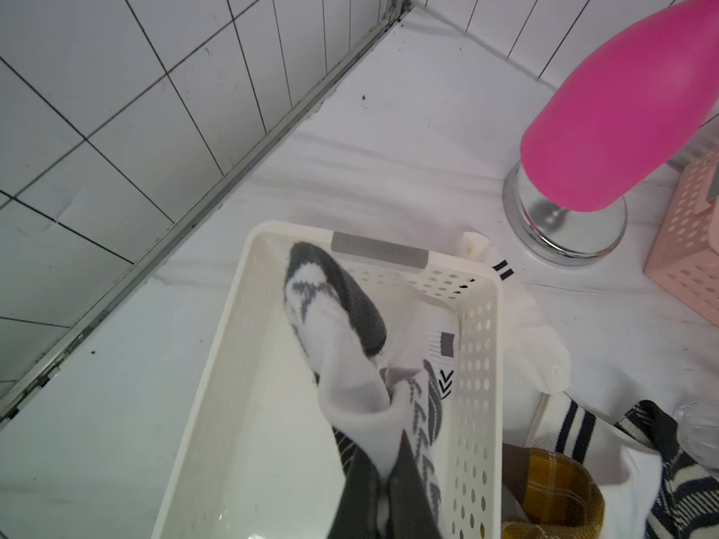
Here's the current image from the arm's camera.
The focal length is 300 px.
Question: For this image, determine the depth of the surface at column 201, row 154. (in cm) Leave out the unit.
Answer: 35.6

Question: between the surface at column 223, row 479 and the surface at column 498, row 121 which is further from camera
Answer: surface at column 498, row 121

Question: Guess how far the white basket at column 479, row 355 is from the lens. (in cm) Leave out the unit.
Answer: 24.8

Question: Which of the surface at column 324, row 199 or the surface at column 395, row 75 is the shorter distance from the camera?
Answer: surface at column 324, row 199

Question: For this image, determine the depth of the surface at column 595, row 356. (in cm) Leave out the unit.
Answer: 31.2

